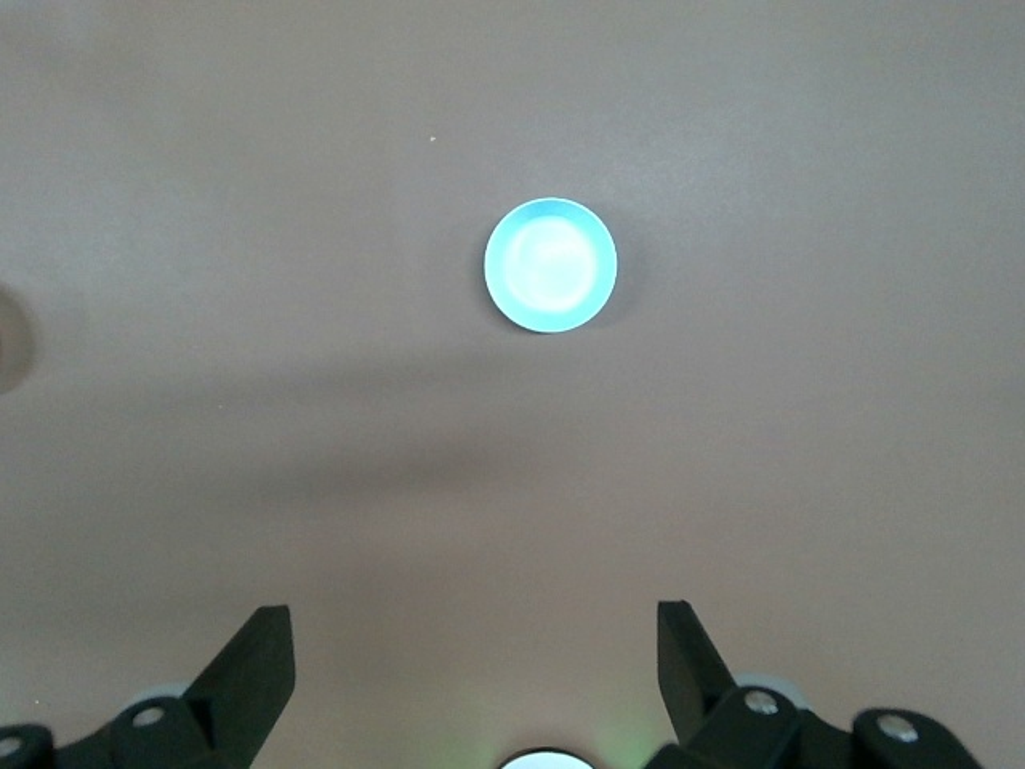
### In this image, is the blue bowl at pixel 550,255 narrower than 80 millimetres? Write 1 for yes and 0 for no.
0

### Estimate the camera's range to the blue bowl at pixel 550,255. Answer in mm.
589 millimetres

